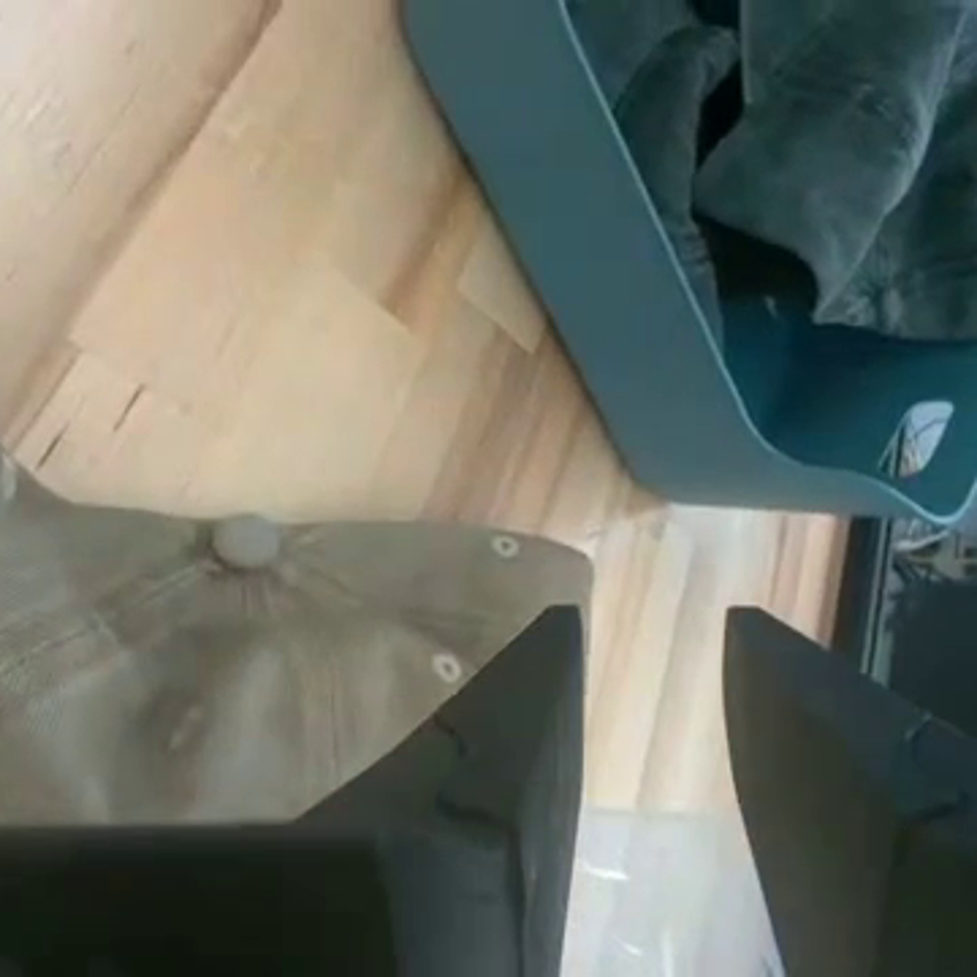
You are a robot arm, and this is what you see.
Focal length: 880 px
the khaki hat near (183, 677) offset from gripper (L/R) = 9.0 cm left.
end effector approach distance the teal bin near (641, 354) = 21.4 cm.
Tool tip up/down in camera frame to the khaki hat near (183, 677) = Down.
